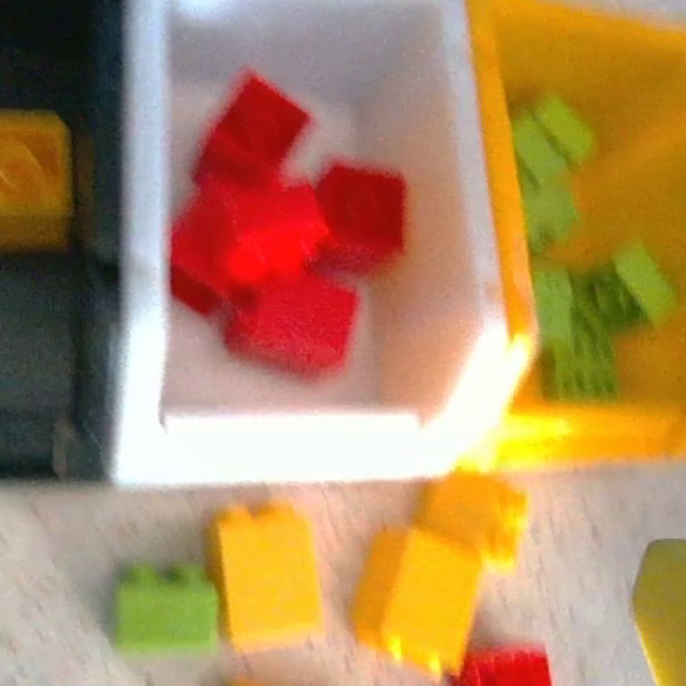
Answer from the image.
1. Which would use up more space in a suitcase: the white container at pixel column 359, row 36 or the green lego at pixel column 166, row 612?
The white container.
2. Centered and lined up on top of the white container at pixel column 359, row 36, would the yellow lego at pixel column 260, row 551 extend past both ends of it?
No.
3. If the green lego at pixel column 166, row 612 tows the yellow brick at pixel column 473, row 510 behind it, which way is the pair heading in the image, right or left?
Left.
4. If I want to set a napkin beside the yellow brick at pixel column 473, row 510 on the side facing the green lego at pixel column 166, row 612, which side of the yellow brick at pixel column 473, row 510 is that in the image, right or left?
Left.
